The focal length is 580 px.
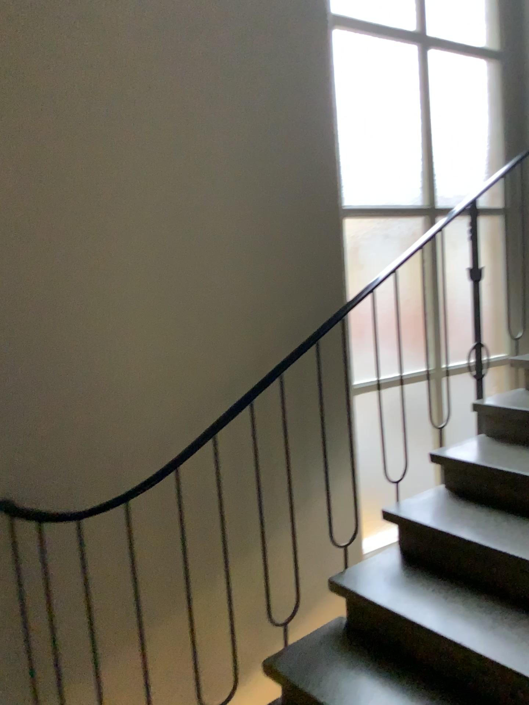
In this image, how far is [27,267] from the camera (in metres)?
1.83

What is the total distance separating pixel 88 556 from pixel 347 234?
184 cm

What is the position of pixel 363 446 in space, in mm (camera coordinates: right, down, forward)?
(527, 532, 3055)

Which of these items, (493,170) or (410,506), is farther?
(493,170)

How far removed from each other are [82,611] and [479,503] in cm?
151

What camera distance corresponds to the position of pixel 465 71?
326 cm

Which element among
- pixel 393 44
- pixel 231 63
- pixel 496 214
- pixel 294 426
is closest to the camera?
pixel 231 63

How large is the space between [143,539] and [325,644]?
2.36ft

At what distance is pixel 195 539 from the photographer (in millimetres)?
2221

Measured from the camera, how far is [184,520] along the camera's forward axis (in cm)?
219

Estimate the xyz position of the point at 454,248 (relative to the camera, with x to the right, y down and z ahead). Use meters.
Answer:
(1.04, -0.53, 3.16)

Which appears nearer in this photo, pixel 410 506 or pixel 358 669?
pixel 358 669

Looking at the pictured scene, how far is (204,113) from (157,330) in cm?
82

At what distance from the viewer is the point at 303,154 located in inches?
93.6

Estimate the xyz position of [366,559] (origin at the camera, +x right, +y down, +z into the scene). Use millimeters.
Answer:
(398, 828, 2250)

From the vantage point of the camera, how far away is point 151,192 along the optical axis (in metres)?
2.05

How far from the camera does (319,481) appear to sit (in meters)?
2.48

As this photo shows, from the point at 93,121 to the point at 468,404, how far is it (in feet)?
6.51

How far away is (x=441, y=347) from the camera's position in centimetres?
309

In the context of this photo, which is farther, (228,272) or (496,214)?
(496,214)

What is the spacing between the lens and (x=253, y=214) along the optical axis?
7.44 ft

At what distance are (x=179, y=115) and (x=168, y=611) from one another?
178 cm

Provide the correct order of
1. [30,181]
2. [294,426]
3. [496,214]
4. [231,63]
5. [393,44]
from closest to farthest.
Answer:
1. [30,181]
2. [231,63]
3. [294,426]
4. [393,44]
5. [496,214]
